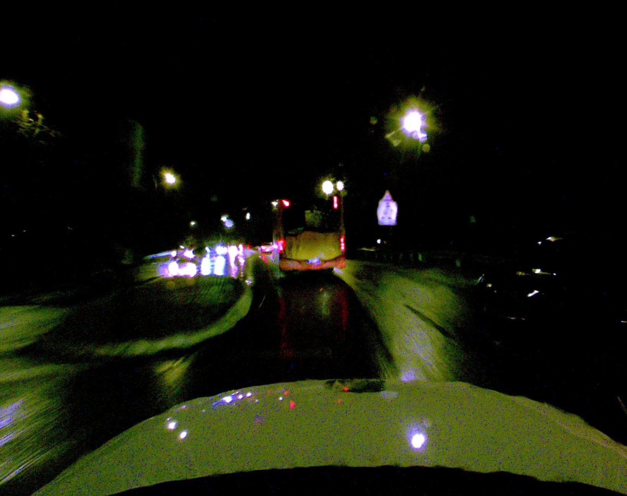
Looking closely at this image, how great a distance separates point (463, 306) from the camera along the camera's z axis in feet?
25.3

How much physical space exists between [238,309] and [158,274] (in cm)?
200

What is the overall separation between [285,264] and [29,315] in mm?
7029

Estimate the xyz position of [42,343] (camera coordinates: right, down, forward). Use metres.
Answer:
(-4.04, 1.40, 6.08)

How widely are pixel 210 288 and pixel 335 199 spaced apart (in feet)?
17.5

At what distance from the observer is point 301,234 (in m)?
13.5

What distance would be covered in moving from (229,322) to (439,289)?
20.0ft

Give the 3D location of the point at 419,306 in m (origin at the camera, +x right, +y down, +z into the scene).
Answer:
(2.29, 1.24, 7.85)

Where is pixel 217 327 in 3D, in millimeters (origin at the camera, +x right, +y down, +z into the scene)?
(-1577, 1297, 6455)

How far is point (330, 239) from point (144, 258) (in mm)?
7974

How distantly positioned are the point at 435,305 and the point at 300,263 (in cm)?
642

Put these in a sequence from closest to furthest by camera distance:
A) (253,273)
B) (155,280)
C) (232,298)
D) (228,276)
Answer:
(155,280) < (232,298) < (228,276) < (253,273)

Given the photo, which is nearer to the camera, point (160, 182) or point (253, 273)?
point (160, 182)

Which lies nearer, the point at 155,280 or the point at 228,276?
the point at 155,280

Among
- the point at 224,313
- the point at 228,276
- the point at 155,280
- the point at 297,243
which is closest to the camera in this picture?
the point at 155,280

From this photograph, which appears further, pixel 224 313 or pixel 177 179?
pixel 224 313

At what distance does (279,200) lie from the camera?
1349 centimetres

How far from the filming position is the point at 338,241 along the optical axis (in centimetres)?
1367

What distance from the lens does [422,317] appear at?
690 cm

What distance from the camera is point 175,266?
6.59 metres

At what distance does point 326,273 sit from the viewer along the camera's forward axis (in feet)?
44.8

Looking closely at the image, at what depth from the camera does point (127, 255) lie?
20.9 feet

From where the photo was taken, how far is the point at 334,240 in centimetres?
1364
